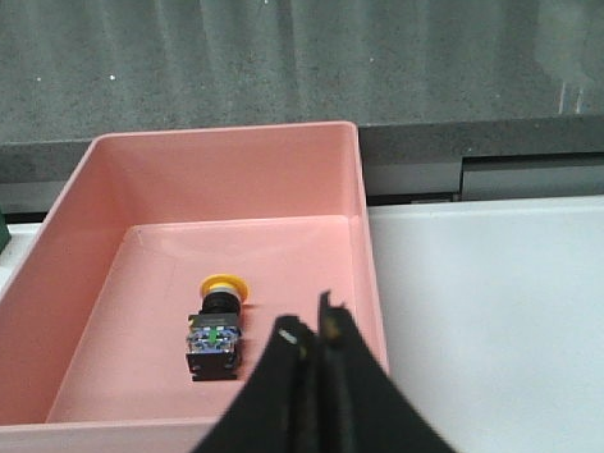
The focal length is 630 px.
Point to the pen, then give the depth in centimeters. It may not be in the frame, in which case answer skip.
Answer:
skip
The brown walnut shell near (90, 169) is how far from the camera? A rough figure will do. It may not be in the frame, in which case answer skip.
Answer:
skip
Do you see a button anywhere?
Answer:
yes
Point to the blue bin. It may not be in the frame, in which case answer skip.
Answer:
skip
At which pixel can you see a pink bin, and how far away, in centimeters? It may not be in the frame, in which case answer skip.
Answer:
(13, 319), 41 cm
